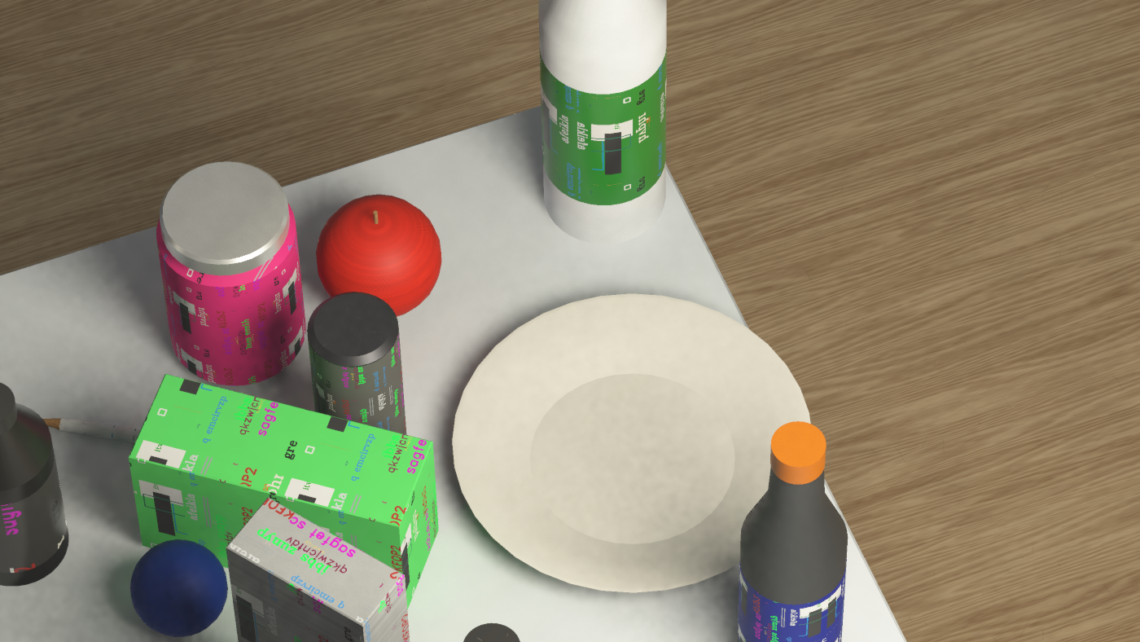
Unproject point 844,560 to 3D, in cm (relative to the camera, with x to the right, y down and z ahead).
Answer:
(15.3, 13.3, 267.0)

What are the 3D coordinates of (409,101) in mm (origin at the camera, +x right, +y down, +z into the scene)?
(-131, -180, 3920)

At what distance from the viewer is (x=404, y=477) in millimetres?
2749

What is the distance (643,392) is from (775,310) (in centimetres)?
90.9

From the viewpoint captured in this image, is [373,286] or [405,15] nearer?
[373,286]

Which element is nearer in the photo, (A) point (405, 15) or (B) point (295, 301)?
(B) point (295, 301)

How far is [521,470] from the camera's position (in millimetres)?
2859

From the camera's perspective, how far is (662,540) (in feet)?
9.287

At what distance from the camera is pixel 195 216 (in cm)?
282.0

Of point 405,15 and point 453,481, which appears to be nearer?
point 453,481

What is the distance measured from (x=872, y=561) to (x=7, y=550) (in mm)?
1030

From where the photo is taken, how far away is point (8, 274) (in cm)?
295.6

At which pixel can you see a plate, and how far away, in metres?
[623, 440], 2.873 metres

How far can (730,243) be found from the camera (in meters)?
3.832

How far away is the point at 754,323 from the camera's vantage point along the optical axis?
3.786 metres

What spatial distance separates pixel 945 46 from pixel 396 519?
132.5 cm

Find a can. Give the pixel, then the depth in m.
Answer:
(357, 361), 2.753 m

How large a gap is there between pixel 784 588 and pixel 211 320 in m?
0.408

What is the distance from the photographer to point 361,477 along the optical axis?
2.750 metres
